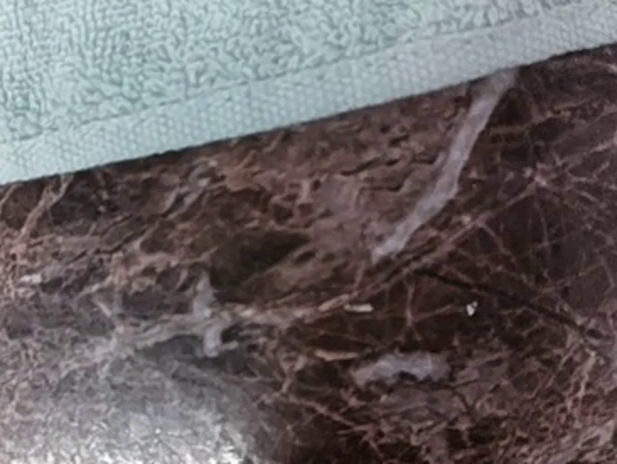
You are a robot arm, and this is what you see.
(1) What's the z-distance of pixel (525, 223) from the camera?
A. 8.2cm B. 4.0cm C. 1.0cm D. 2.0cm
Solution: A. 8.2cm
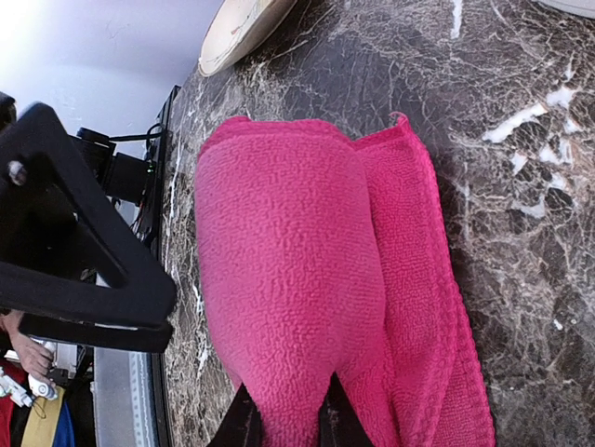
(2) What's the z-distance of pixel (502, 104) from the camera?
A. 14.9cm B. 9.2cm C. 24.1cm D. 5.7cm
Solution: B. 9.2cm
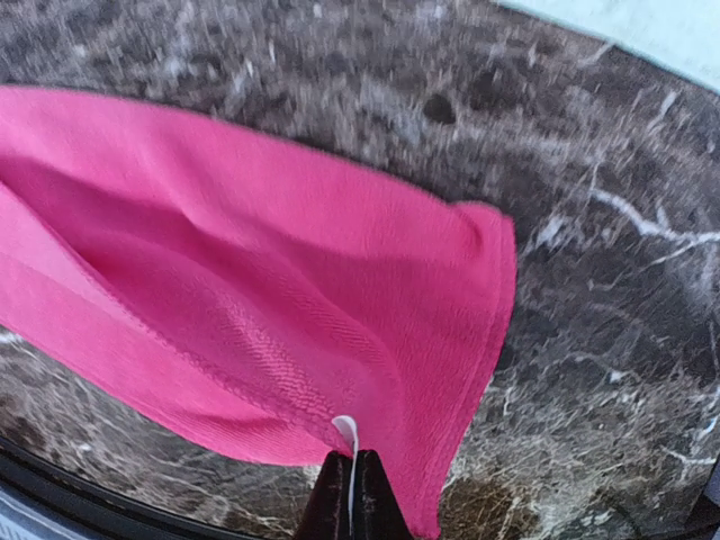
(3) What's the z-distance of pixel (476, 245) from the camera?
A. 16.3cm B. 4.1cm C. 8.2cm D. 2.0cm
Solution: A. 16.3cm
